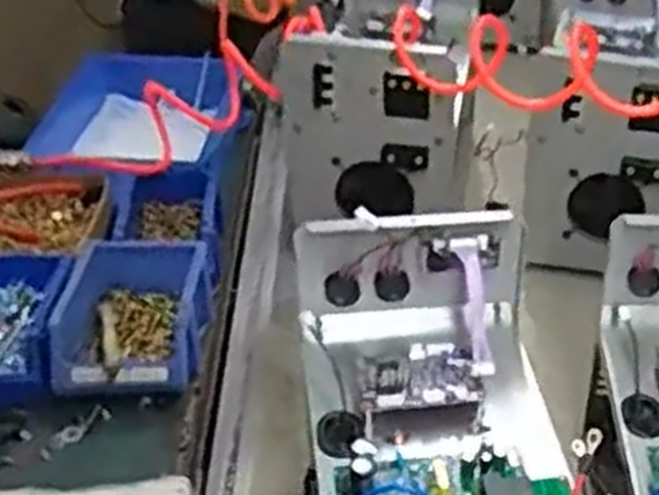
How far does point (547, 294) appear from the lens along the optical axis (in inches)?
46.16

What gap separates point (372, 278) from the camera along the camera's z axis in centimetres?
82.5

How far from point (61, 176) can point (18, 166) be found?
0.050 m

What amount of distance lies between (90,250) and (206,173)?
17.8cm

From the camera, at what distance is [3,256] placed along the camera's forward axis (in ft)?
3.683

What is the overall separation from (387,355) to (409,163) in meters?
0.365

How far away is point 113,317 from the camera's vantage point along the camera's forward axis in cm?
109.6

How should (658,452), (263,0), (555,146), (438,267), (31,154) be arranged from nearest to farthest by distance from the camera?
(658,452) → (438,267) → (555,146) → (31,154) → (263,0)

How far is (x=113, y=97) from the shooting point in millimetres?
1534

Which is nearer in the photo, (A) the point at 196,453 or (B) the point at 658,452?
(B) the point at 658,452

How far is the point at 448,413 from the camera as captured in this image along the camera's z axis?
0.762 metres

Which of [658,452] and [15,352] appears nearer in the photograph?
[658,452]

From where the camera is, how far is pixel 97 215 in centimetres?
120.4

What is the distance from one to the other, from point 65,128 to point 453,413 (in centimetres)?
79.6

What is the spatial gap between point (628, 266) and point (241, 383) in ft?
1.506

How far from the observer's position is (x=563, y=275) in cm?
118.3

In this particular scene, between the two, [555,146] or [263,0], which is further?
[263,0]

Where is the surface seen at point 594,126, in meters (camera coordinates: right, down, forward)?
(0.289, -0.134, 1.094)

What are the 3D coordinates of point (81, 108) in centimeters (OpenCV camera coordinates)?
(-31.6, -17.9, 146.6)

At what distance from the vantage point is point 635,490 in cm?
69.3

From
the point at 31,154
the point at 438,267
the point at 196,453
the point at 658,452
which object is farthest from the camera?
the point at 31,154

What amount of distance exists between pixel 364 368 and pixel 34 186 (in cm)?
61.2

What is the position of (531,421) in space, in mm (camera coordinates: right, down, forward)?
(149, 129, 739)
